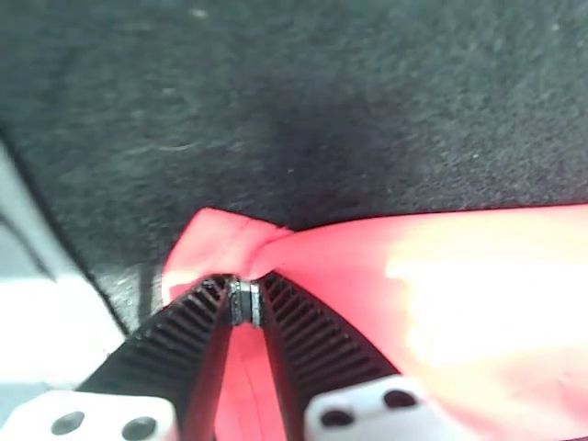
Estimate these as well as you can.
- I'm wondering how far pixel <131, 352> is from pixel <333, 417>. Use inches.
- About 2 in.
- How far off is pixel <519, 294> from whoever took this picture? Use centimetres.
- About 15 cm.
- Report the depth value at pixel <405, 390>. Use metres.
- About 0.08 m.
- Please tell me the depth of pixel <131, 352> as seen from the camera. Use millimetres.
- About 91 mm.
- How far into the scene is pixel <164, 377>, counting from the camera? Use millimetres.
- About 85 mm.
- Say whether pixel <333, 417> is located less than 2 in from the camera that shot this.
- No.
